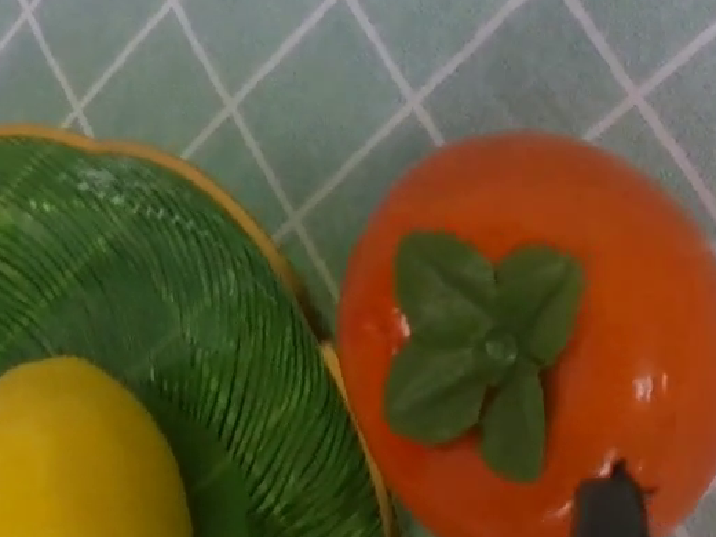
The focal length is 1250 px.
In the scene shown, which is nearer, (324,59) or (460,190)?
(460,190)

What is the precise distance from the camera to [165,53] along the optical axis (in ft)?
1.209

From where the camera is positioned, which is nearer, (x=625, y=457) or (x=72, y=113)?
(x=625, y=457)

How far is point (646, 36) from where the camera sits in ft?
0.907

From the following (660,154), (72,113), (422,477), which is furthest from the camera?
(72,113)

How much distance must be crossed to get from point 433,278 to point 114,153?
0.118 meters

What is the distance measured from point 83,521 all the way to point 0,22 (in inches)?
7.18

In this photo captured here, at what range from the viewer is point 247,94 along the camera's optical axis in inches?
13.73

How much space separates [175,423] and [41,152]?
0.271 ft

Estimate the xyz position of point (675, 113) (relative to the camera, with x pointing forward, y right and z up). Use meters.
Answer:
(0.271, 0.070, 0.034)

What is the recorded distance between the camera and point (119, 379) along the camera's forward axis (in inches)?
14.63

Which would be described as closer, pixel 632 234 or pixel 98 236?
pixel 632 234

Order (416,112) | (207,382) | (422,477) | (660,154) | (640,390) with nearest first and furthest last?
1. (640,390)
2. (422,477)
3. (660,154)
4. (416,112)
5. (207,382)

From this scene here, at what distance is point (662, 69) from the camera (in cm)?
27.4

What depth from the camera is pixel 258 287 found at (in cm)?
31.9

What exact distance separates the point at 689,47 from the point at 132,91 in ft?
0.571

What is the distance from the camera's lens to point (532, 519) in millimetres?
231

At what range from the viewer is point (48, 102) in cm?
39.8

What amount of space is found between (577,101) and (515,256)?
0.072m

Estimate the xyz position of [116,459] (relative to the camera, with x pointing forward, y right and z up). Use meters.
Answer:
(0.321, -0.060, -0.048)

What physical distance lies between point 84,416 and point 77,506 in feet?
0.081

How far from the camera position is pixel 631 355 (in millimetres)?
219

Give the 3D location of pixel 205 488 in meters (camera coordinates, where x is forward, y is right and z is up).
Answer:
(0.350, -0.042, -0.061)
